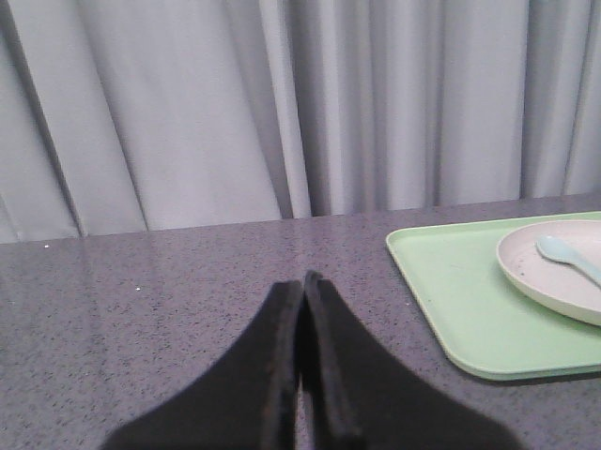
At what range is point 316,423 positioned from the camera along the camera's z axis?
83 millimetres

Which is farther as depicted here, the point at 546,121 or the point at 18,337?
the point at 546,121

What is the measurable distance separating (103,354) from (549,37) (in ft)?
2.098

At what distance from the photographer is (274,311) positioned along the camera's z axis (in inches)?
3.92

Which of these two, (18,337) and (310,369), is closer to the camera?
(310,369)

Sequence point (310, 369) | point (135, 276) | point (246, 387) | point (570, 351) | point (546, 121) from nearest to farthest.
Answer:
point (246, 387), point (310, 369), point (570, 351), point (135, 276), point (546, 121)

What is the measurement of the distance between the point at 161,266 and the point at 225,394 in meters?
0.514

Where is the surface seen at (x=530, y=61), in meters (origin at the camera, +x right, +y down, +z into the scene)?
(0.309, -0.193, 0.627)

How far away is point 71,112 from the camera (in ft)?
1.963

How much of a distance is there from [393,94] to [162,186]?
345 millimetres

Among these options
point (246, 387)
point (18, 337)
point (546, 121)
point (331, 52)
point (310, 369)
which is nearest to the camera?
point (246, 387)

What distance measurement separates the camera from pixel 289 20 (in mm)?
594

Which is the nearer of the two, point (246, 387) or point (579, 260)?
point (246, 387)

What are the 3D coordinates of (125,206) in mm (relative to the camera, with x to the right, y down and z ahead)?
(-249, 4, 655)

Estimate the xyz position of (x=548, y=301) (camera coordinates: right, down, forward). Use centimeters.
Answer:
(20.1, 7.9, 37.7)

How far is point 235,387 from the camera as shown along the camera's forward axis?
0.229 ft

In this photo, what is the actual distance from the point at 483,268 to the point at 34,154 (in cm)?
57.7

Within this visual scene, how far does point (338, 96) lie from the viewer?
61.3 centimetres

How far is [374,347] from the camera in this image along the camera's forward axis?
8.4 centimetres

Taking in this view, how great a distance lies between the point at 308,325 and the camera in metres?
0.107

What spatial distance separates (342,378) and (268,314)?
0.030 meters

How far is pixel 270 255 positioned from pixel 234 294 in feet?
0.309

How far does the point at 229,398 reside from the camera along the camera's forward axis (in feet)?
0.219
